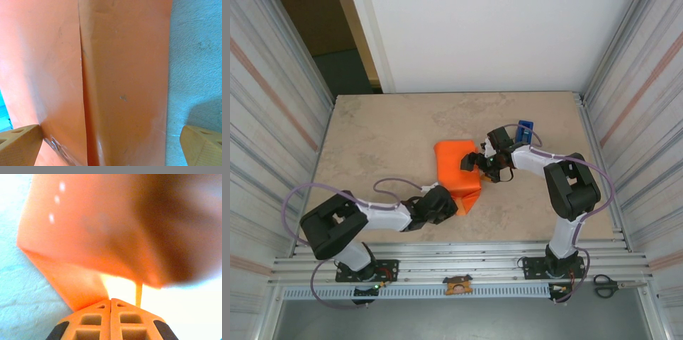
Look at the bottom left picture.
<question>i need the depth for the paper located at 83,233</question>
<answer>It's about 0.082 metres away.</answer>
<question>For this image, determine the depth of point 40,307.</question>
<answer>Maybe 0.073 metres.</answer>
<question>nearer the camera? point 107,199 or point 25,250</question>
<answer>Point 25,250 sits closer.</answer>
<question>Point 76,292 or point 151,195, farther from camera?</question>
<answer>My answer is point 151,195.</answer>
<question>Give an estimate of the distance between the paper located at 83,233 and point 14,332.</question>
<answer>Somewhere around 0.063 metres.</answer>
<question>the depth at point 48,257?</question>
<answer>Roughly 0.072 metres from the viewpoint.</answer>
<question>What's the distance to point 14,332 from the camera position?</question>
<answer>Approximately 0.067 metres.</answer>
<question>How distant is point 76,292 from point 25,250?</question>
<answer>0.037 metres or so.</answer>
